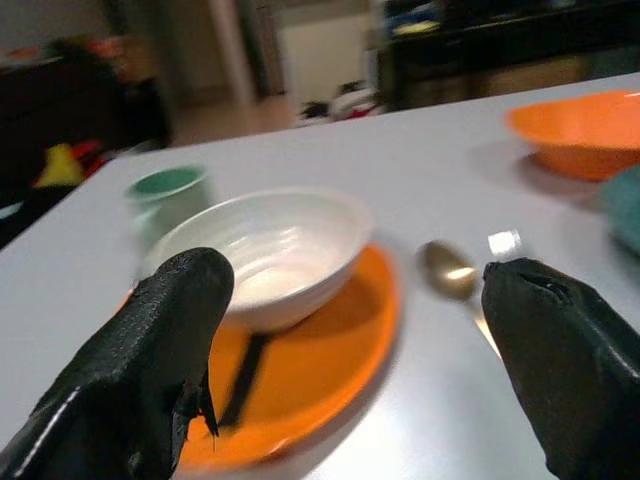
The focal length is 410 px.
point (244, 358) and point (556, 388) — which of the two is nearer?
point (556, 388)

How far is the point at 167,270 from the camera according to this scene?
0.268 ft

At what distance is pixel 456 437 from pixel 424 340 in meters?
0.072

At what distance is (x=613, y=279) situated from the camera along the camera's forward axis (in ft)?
0.993

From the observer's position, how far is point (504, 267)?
0.093 metres

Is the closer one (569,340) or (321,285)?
(569,340)

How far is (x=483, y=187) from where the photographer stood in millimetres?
459

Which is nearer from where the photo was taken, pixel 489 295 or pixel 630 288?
pixel 489 295

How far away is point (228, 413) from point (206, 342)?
0.183 meters

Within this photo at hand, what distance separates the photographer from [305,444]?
223 mm

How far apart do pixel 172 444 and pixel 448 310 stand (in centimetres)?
26.2

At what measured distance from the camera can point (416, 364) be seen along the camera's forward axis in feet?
0.864

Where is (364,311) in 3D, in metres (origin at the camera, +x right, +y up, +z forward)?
(0.032, -0.050, 0.297)

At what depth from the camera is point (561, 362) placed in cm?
7.1

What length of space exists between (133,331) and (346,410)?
199 millimetres

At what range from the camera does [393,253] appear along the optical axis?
375mm

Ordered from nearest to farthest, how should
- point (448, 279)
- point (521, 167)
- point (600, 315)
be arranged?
point (600, 315), point (448, 279), point (521, 167)

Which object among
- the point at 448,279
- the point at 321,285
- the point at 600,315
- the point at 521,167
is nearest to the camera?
the point at 600,315

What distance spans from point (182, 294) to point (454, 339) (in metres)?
0.240

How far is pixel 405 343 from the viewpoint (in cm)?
27.9

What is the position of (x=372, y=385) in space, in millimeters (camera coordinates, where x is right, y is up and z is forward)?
(32, -88, 252)

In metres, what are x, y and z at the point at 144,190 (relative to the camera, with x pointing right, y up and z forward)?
(-0.178, 0.054, 0.411)
